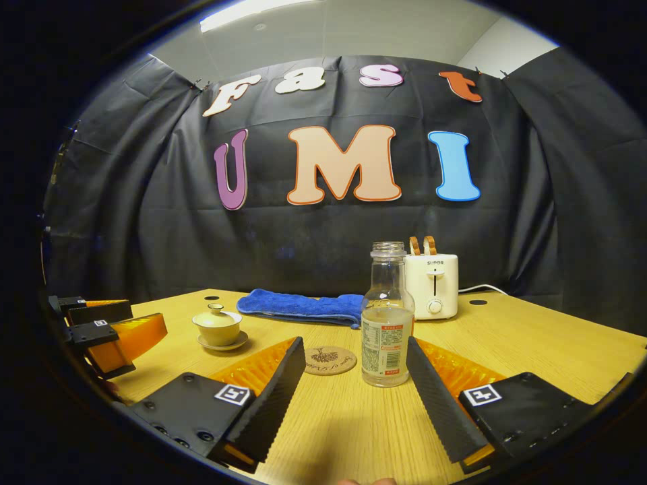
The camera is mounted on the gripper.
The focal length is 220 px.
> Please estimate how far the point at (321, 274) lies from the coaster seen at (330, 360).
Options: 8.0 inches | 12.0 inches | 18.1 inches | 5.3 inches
18.1 inches
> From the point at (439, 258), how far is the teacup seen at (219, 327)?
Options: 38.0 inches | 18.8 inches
18.8 inches
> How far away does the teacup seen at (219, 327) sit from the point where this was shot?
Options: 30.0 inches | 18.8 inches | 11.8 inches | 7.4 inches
11.8 inches
